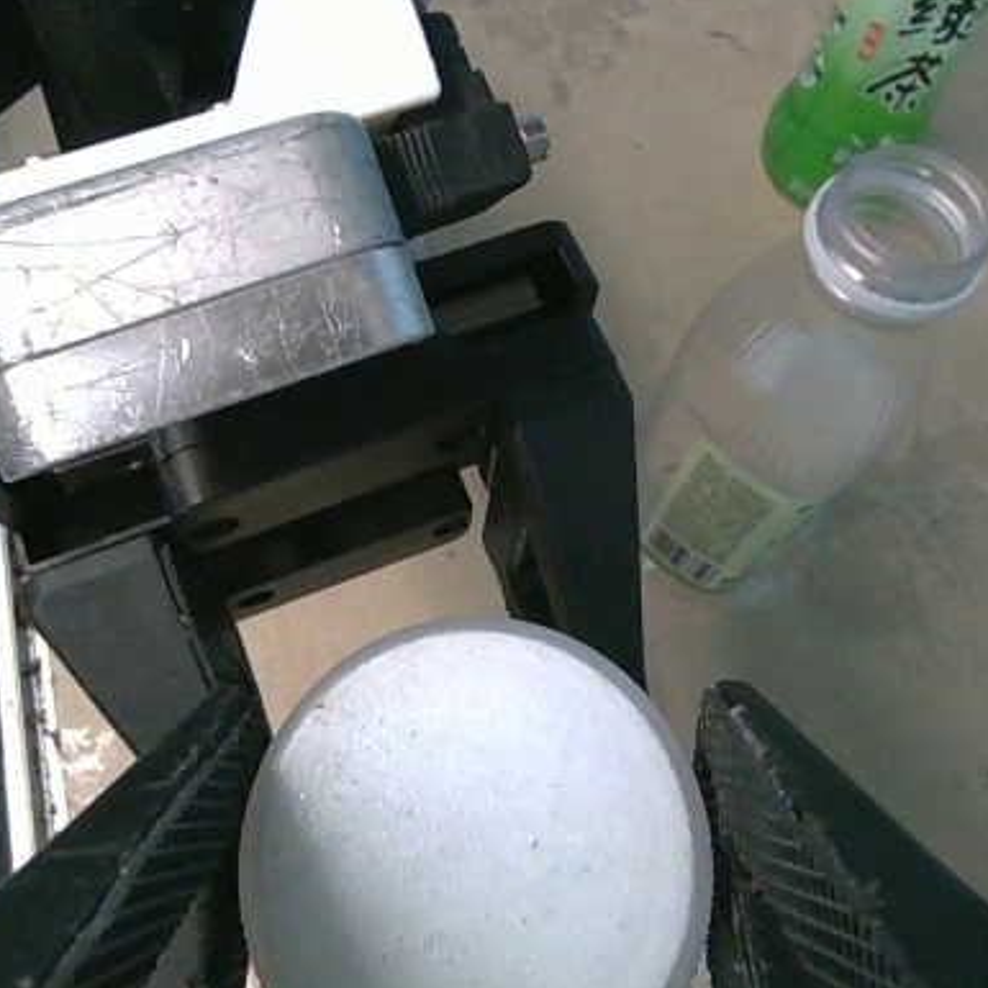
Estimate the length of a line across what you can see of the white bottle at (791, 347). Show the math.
Physical size: about 6.0 cm
Edge pixels: (727, 285), (887, 441)
Size in the image = sqrt((887 - 727)^2 + (441 - 285)^2) = 223 px
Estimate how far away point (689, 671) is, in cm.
36.6
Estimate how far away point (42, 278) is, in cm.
8.6
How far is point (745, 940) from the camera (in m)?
0.081
